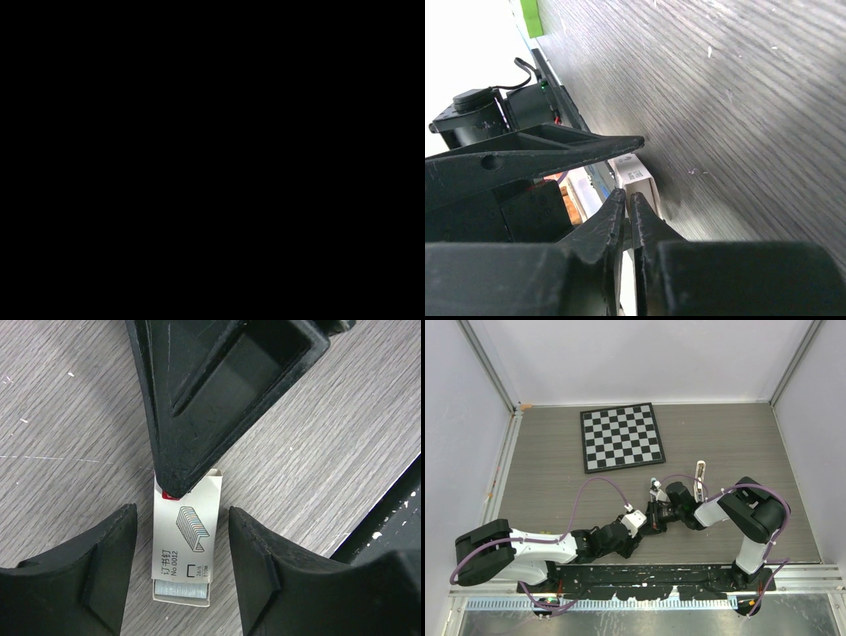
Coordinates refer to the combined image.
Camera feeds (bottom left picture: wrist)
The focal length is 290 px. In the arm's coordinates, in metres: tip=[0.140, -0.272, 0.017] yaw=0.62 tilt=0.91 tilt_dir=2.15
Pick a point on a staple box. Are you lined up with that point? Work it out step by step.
Staple box: at (187, 537)
Going straight down, the gripper lands at: (182, 513)
Gap right in the image ≈ 0.002 m
Gap up in the image ≈ -0.010 m
Image right, in the arm's axes = (cos(yaw), sin(yaw)) = (cos(0.62), sin(0.62)) = (0.814, 0.581)
Image up, in the arm's axes = (-sin(yaw), cos(yaw)) = (-0.581, 0.814)
Move = gap right × image right + gap up × image up = 0.002 × (0.814, 0.581) + (-0.010) × (-0.581, 0.814) = (0.007, -0.007) m
New position = tip + move = (0.140, -0.272) + (0.007, -0.007) = (0.147, -0.279) m
Distance to move = √(0.007² + (-0.007)²) = 0.010 m
Lined up (within 0.02 m)? 0.010 < 0.02, so yes
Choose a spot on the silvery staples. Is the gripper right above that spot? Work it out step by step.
Silvery staples: at (182, 587)
Going straight down, the gripper lands at: (182, 513)
Gap right in the image ≈ 0.001 m
Gap up in the image ≈ -0.036 m
Image right, in the arm's axes = (cos(yaw), sin(yaw)) = (cos(0.62), sin(0.62)) = (0.814, 0.581)
Image up, in the arm's axes = (-sin(yaw), cos(yaw)) = (-0.581, 0.814)
Move = gap right × image right + gap up × image up = 0.001 × (0.814, 0.581) + (-0.036) × (-0.581, 0.814) = (0.022, -0.029) m
New position = tip + move = (0.140, -0.272) + (0.022, -0.029) = (0.162, -0.301) m
Distance to move = √(0.022² + (-0.029)²) = 0.036 m
Lined up (within 0.02 m)? 0.036 ≥ 0.02, so no
